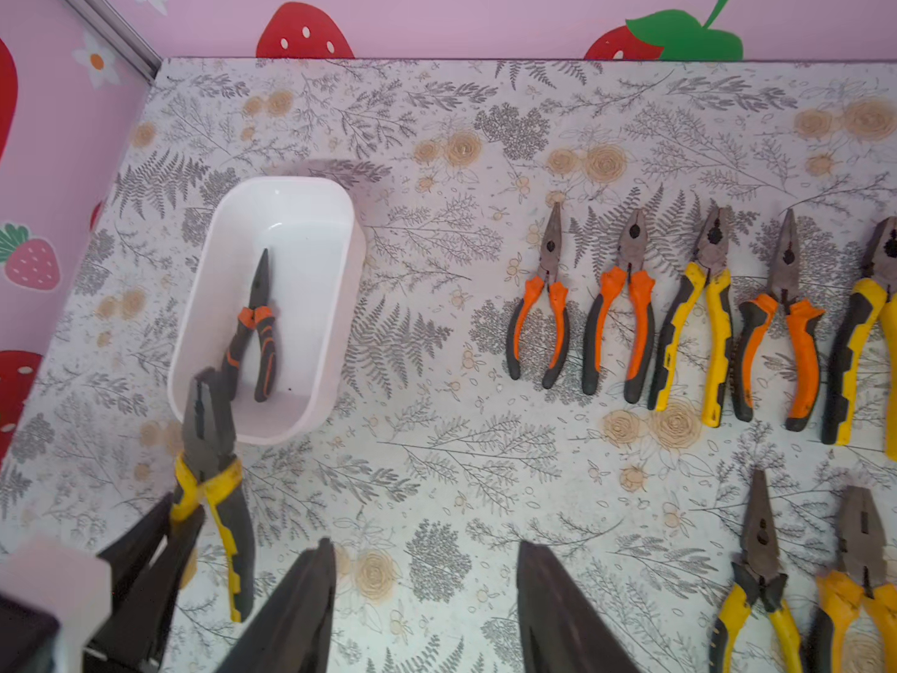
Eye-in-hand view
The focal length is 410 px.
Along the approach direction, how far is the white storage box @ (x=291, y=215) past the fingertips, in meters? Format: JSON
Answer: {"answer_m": 0.42}
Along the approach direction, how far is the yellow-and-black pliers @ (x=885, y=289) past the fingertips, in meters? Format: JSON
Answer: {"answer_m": 0.24}
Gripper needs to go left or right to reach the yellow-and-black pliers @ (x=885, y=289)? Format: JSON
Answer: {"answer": "right"}
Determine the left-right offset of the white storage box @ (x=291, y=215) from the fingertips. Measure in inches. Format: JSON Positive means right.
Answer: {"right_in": -6}
